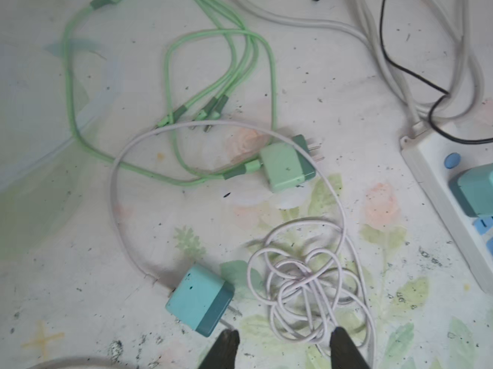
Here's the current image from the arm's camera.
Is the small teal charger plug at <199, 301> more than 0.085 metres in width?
no
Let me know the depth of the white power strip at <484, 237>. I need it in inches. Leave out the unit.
10.1
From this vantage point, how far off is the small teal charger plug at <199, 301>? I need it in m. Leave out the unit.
0.214
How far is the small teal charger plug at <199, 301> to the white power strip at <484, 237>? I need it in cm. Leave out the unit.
28.1
